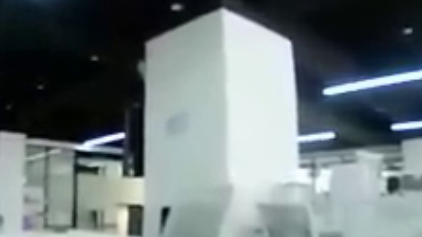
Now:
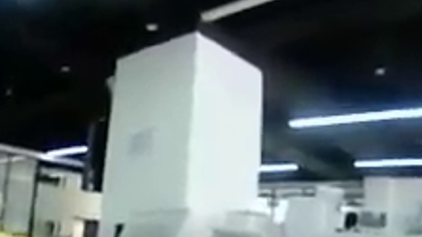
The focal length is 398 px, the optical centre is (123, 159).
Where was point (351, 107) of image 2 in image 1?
[382, 69]
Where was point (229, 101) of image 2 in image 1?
[261, 74]
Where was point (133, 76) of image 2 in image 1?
[163, 59]
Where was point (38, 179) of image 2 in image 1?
[78, 169]
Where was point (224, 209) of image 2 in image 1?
[267, 183]
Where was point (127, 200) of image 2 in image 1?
[170, 182]
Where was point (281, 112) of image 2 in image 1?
[314, 81]
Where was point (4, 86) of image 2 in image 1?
[35, 82]
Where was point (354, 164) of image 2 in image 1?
[392, 127]
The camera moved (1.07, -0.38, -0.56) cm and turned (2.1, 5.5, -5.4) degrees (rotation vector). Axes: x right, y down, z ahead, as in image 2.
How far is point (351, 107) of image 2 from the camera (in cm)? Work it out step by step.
In image 1: (382, 69)
Lens distortion: too large to triangulate
Depth by eye ≈ 420.8 cm
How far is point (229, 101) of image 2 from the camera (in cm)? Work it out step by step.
In image 1: (261, 74)
Lens distortion: too large to triangulate
Depth by eye ≈ 327.8 cm
